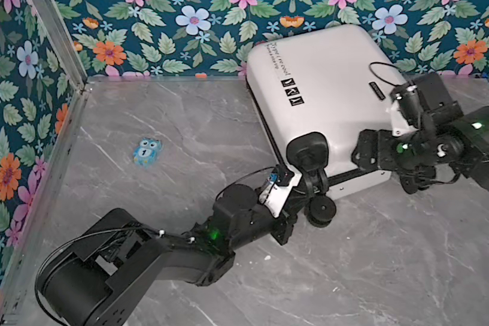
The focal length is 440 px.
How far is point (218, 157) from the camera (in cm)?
106.6
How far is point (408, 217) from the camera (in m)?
0.965
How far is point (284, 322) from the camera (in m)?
0.829
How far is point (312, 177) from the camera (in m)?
0.819
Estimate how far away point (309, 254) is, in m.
0.907
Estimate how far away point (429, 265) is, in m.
0.897
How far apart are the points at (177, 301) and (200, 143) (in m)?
0.379
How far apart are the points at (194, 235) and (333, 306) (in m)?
0.333
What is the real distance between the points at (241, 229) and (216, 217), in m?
0.052
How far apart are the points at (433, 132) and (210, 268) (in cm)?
38.3
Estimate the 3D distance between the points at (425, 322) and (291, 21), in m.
0.736
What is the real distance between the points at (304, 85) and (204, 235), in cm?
36.8
